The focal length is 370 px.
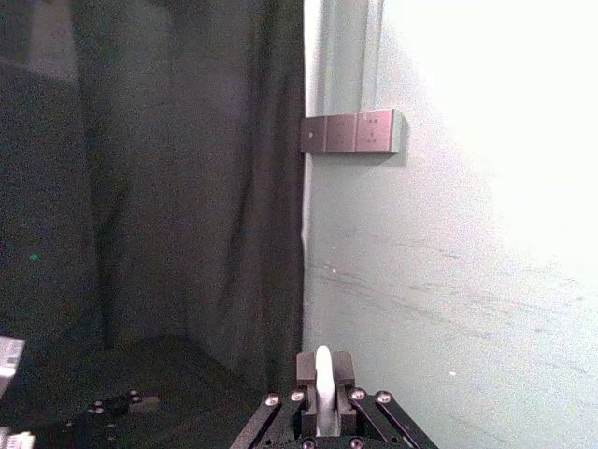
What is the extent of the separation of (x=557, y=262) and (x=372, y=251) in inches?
14.21

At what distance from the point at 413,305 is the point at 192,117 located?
0.651 m

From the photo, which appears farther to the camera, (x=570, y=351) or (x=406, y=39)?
(x=406, y=39)

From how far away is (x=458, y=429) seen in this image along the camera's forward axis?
29.24 inches

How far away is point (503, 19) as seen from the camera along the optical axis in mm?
628

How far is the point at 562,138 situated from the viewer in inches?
23.10

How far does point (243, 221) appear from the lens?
95.0cm

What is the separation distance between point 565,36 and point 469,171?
0.810 ft

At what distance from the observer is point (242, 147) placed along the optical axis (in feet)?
3.000

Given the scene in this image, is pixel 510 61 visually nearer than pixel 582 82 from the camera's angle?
No

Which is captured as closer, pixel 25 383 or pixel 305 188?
pixel 25 383

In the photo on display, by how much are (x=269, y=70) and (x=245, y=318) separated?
643 mm

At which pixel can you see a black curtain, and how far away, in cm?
[188,187], 87.6 cm

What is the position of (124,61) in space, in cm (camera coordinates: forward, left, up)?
(75.2, 35.8, 33.8)

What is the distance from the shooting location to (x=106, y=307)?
2.734 feet

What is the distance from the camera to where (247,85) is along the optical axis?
2.913 ft

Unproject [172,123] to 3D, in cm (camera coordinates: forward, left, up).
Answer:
(82.6, 28.4, 23.0)

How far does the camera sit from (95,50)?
2.360 feet
